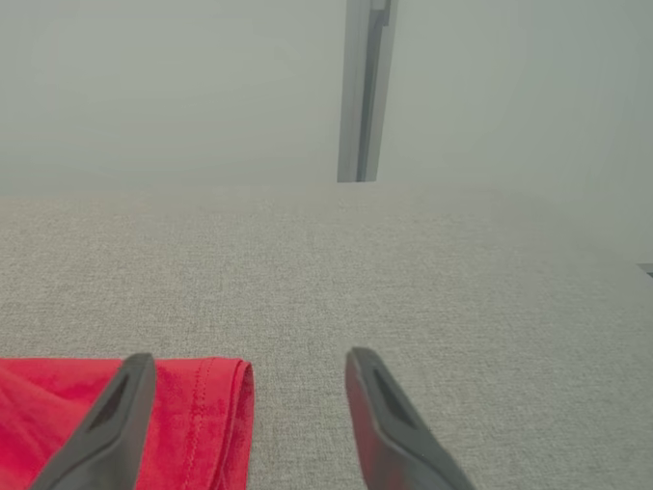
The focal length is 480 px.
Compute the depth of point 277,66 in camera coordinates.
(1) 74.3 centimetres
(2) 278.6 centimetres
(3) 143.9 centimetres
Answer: (1)
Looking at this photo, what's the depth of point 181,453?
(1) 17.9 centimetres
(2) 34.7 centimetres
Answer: (1)
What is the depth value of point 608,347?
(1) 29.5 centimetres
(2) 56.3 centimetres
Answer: (1)
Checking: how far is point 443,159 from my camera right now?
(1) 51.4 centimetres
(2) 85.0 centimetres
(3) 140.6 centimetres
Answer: (2)
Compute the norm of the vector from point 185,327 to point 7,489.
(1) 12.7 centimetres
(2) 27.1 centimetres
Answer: (1)
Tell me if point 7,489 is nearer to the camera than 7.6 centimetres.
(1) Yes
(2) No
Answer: (2)
